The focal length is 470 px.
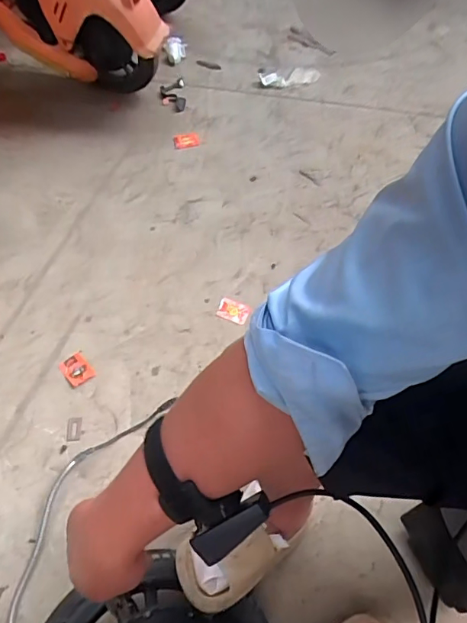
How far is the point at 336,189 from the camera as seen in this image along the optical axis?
128.0cm

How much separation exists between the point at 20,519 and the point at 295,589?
0.50 metres

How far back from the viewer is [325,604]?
0.79 metres

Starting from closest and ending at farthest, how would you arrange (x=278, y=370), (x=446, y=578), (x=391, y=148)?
(x=278, y=370)
(x=446, y=578)
(x=391, y=148)

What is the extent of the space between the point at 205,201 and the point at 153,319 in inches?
14.58

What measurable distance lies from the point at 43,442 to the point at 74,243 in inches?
18.73

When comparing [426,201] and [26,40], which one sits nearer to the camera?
[426,201]

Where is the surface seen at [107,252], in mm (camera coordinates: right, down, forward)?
(-300, -142, 1121)

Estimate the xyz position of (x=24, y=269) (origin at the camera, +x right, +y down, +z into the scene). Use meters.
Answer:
(-0.489, -0.098, 1.098)

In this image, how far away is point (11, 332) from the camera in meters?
1.02

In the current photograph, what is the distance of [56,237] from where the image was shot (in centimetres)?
115.4

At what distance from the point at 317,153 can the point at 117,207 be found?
1.986ft

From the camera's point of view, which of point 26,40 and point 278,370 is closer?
point 278,370

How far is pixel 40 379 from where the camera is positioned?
38.30 inches

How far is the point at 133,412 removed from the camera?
950 mm

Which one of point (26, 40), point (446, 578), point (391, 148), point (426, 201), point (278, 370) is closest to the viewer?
point (426, 201)

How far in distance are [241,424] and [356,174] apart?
1.14 meters

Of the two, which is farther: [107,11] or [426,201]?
[107,11]

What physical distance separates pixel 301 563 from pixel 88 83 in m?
1.28

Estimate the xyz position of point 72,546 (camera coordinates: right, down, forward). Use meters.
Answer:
(-0.152, 0.222, 0.443)

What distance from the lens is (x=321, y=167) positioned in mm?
1339

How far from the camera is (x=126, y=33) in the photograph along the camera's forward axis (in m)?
1.07

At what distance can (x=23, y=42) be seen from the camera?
117.5 centimetres
